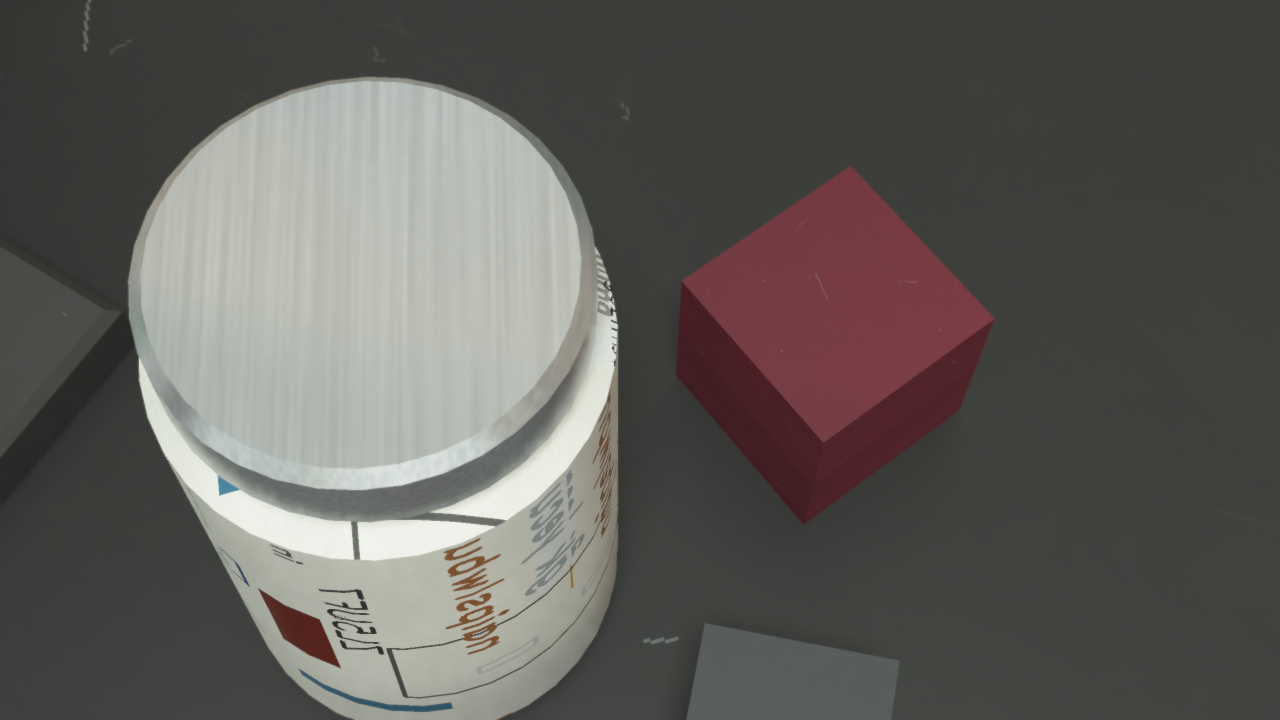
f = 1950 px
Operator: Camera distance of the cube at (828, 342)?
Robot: 33.1 cm.
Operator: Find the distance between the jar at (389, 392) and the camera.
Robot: 24.3 cm.
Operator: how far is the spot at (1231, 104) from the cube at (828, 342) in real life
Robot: 12.1 cm.
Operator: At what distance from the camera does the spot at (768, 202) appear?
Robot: 38.6 cm.
